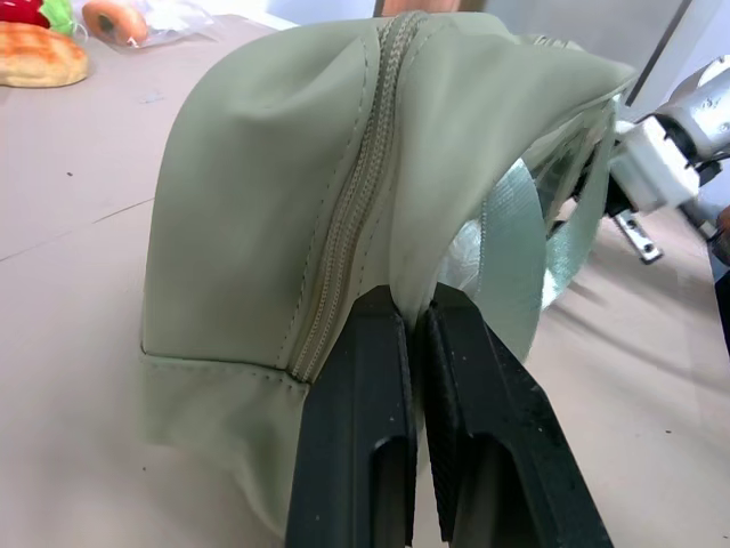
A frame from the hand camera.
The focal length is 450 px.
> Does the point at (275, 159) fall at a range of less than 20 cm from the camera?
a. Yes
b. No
a.
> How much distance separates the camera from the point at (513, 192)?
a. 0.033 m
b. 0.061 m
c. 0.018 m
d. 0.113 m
d.
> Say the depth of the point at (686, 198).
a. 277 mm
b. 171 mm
a.
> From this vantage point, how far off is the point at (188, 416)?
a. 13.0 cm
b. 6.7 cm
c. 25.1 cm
a.
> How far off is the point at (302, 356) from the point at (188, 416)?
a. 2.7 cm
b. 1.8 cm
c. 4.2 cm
c.
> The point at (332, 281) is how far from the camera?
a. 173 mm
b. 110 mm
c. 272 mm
b.
